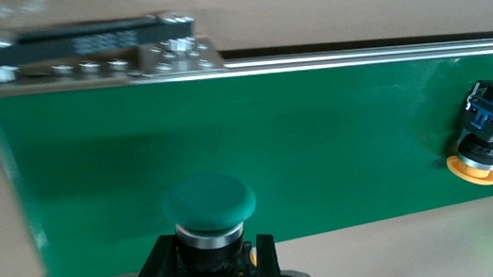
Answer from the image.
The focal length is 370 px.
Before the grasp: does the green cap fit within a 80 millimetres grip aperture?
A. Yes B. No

A

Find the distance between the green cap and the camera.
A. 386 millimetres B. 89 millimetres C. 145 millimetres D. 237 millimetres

C

